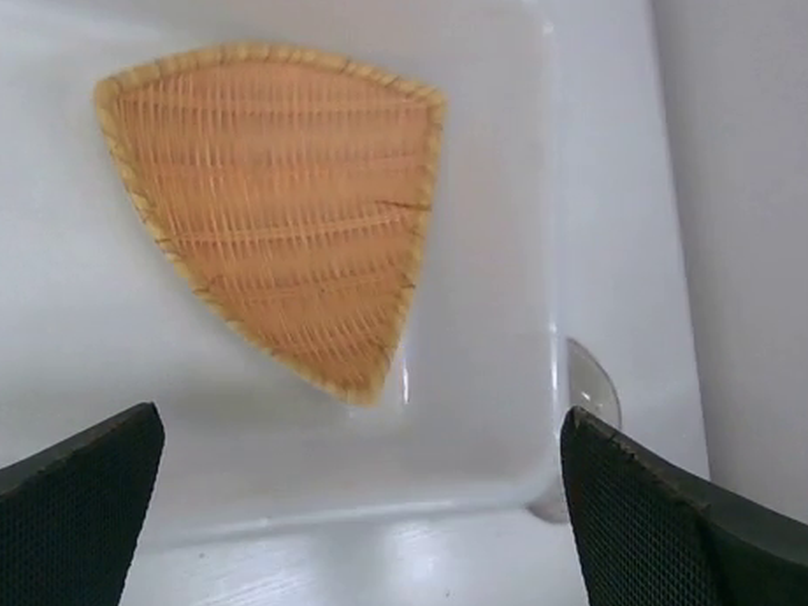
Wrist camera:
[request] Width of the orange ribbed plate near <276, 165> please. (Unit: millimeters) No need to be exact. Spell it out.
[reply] one hundred ninety-nine millimetres
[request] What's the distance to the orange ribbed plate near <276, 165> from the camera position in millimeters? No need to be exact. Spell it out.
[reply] four hundred twenty-three millimetres
